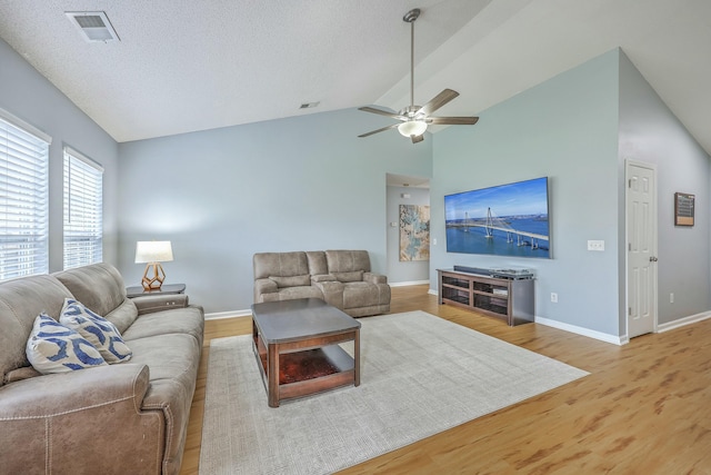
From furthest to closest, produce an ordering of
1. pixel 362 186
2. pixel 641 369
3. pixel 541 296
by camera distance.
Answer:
pixel 362 186 > pixel 541 296 > pixel 641 369

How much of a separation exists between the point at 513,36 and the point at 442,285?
3546 mm

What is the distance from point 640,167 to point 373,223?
3.61 m

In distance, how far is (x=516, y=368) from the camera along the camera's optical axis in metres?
2.68

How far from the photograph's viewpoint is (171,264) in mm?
4297

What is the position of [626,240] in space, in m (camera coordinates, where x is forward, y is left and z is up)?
(3.38, -2.99, -0.04)

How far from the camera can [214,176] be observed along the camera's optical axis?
4.49 meters

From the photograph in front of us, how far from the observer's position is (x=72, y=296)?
2.10 m

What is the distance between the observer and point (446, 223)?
18.5ft

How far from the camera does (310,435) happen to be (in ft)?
5.99

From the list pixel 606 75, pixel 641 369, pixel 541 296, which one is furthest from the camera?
pixel 541 296

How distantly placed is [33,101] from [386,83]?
12.3ft

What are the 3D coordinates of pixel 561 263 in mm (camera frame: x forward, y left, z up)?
(3885, -2619, -325)

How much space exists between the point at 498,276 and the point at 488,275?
0.16 metres

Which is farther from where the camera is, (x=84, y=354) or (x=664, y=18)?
(x=664, y=18)

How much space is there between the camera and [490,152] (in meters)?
4.83

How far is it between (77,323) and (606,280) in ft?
15.5

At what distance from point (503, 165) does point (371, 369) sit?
3.63 metres

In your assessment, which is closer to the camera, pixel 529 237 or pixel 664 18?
pixel 664 18

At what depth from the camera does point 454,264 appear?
5.54 metres

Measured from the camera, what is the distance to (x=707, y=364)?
2789 millimetres

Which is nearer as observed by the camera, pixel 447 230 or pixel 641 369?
pixel 641 369

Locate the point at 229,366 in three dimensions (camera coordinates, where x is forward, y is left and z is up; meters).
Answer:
(2.80, 1.15, -1.18)
